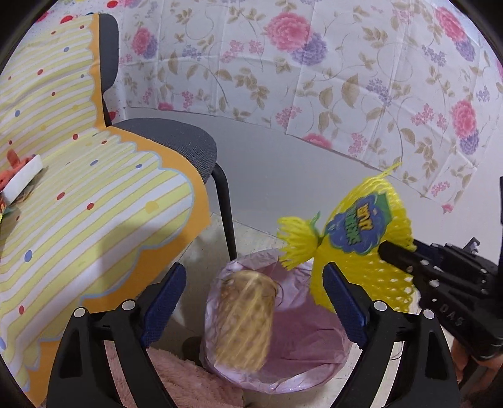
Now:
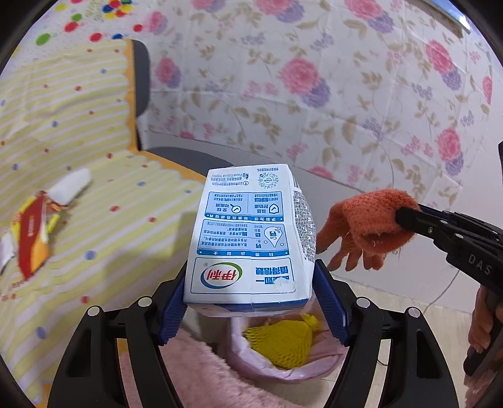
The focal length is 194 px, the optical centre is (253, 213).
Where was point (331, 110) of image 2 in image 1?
[328, 68]
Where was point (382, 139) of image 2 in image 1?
[389, 104]
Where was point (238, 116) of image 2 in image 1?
[219, 80]
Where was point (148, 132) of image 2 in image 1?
[127, 108]
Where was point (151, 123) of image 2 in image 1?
[129, 98]
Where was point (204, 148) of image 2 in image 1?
[183, 119]
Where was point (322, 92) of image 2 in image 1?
[316, 48]
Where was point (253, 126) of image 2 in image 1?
[236, 90]
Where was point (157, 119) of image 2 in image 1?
[135, 94]
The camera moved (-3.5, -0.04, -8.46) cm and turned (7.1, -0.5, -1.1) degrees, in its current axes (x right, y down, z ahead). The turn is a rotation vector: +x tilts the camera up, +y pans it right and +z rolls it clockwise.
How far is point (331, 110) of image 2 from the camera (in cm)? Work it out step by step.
In image 1: (328, 68)
Lens distortion: too large to triangulate
Depth ≈ 44.1 cm
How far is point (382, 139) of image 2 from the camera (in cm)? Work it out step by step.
In image 1: (389, 104)
Lens distortion: too large to triangulate
Depth ≈ 42.3 cm
